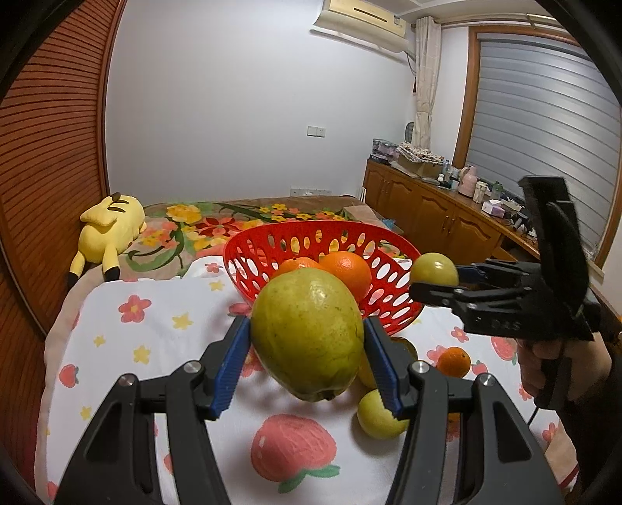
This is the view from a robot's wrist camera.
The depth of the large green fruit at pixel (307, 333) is 0.094m.
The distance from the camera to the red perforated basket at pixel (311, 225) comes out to 0.377m.
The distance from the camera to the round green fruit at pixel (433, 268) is 0.195m.
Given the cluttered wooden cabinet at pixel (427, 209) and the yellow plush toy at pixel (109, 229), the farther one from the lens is the cluttered wooden cabinet.
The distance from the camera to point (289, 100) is 1.709m.
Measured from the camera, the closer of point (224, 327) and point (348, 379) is point (348, 379).
